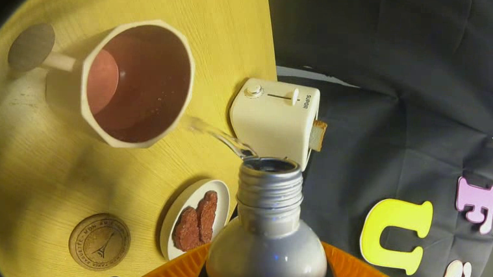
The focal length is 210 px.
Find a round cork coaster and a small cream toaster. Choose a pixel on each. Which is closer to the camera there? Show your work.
Round cork coaster: pixel (99, 242), depth ≈ 16.5 cm
Small cream toaster: pixel (275, 117), depth ≈ 37.4 cm
Comparison: 16.5 < 37.4
Answer: round cork coaster
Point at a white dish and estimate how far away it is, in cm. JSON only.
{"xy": [171, 227], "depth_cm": 27.0}
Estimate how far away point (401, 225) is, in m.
0.61
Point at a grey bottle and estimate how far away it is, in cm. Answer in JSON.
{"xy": [266, 250], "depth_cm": 8.8}
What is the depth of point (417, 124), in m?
0.79
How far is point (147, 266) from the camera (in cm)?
25.3
